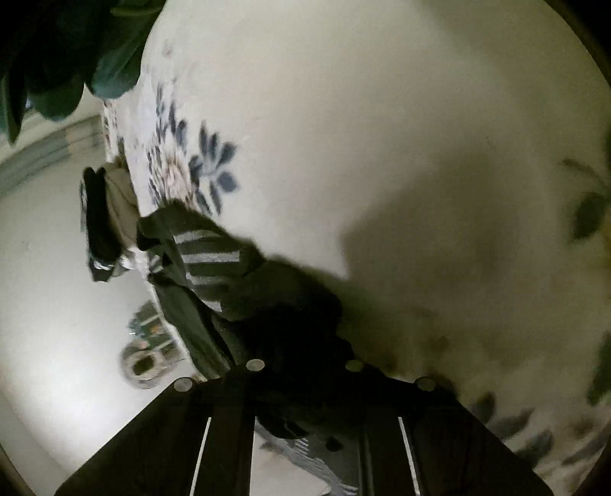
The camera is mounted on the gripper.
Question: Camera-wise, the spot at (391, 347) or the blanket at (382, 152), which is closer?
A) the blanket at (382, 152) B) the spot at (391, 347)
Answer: A) the blanket at (382, 152)

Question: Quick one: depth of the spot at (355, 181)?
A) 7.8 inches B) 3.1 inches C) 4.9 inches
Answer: B) 3.1 inches

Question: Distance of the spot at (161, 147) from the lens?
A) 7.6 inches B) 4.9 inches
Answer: A) 7.6 inches

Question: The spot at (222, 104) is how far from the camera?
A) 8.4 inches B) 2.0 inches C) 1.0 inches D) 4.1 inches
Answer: D) 4.1 inches

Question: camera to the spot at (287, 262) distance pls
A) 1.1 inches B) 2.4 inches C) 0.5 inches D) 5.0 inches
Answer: D) 5.0 inches

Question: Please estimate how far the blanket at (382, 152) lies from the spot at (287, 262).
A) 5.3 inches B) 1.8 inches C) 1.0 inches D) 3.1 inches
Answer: D) 3.1 inches

